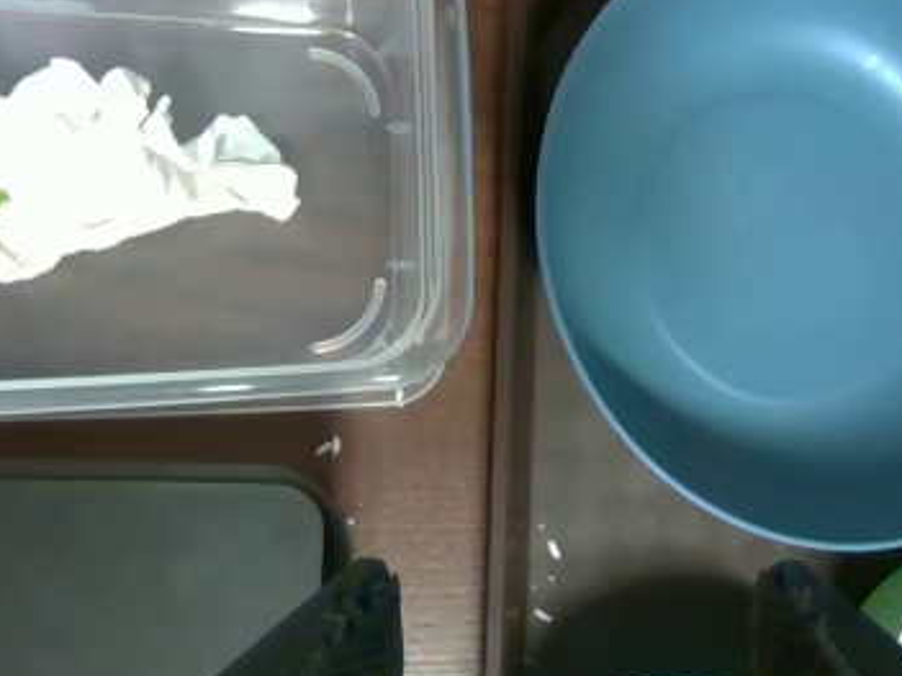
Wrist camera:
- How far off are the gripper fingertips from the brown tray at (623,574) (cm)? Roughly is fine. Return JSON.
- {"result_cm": 20}
